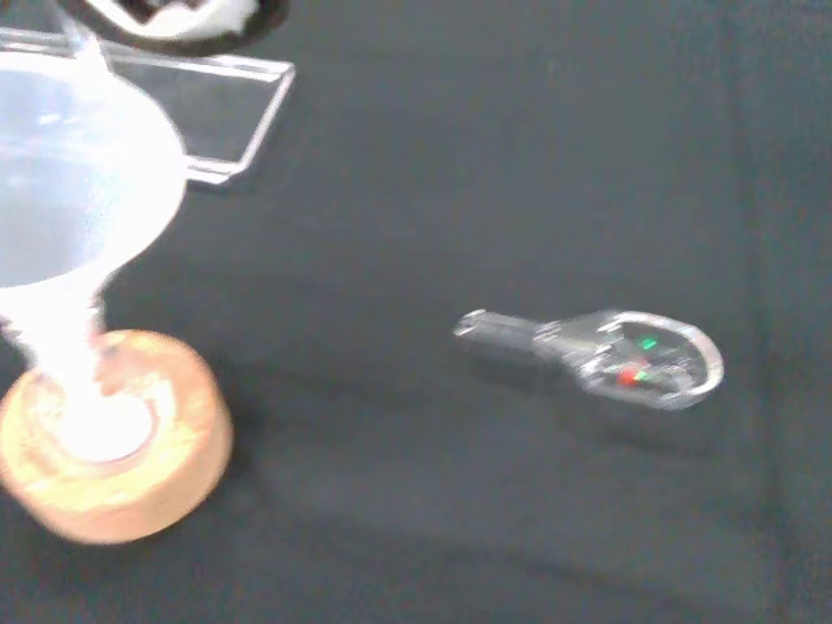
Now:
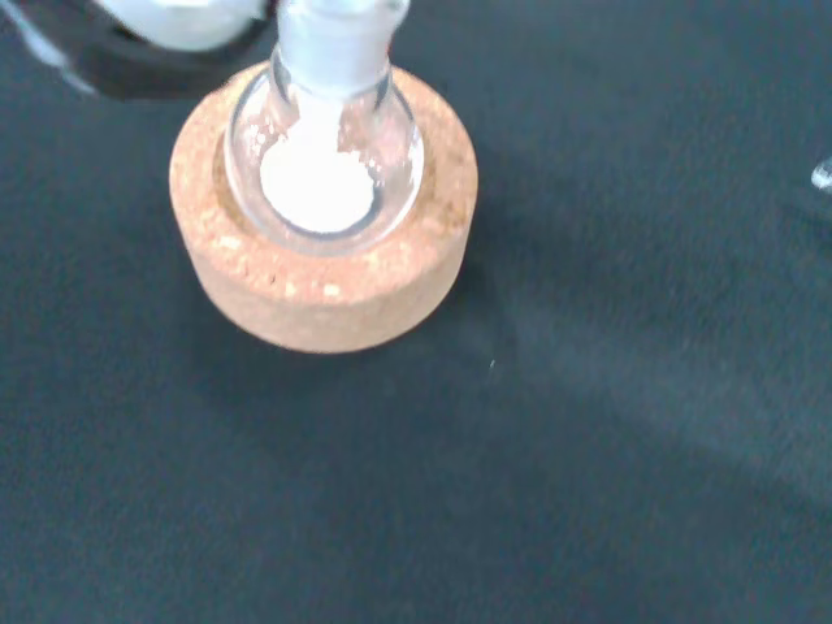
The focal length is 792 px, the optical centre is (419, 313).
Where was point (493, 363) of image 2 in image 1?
[256, 514]
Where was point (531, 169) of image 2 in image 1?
[272, 368]
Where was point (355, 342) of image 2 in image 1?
[153, 526]
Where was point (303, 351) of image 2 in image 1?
[119, 542]
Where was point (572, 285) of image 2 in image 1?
[308, 443]
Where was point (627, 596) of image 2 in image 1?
out of view
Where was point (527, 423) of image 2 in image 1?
[284, 550]
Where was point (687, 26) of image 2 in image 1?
[373, 239]
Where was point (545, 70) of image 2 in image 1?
[276, 295]
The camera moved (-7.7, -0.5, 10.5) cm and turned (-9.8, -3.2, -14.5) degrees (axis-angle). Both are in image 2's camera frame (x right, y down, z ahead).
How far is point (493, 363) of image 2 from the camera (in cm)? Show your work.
Same point in image 1: (256, 514)
Lens distortion: small
With the camera's turn undone = (256, 514) rotated by (9.8, 3.2, 14.5) degrees = (278, 335)
Shift in x = 278 - 493 = -215 px
Pixels from centre = 278 - 419 = -141 px
Depth = (focal length · move right - pixels from centre · move ahead) / shift = (792 · (-7.7) - (-141) · 10.5) / (-215) = (-6098.4 - (-1480.5)) / (-215) = -4617.9 / (-215) = 21.5 cm
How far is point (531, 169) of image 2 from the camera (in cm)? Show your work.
Same point in image 1: (272, 368)
Lens distortion: small
With the camera's turn undone = (272, 368) rotated by (9.8, 3.2, 14.5) degrees = (324, 201)
Shift in x = 324 - 531 = -207 px
Pixels from centre = 324 - 419 = -95 px
Depth = (focal length · move right - pixels from centre · move ahead) / shift = (792 · (-7.7) - (-95) · 10.5) / (-207) = (-6098.4 - (-997.5)) / (-207) = -5100.9 / (-207) = 24.6 cm
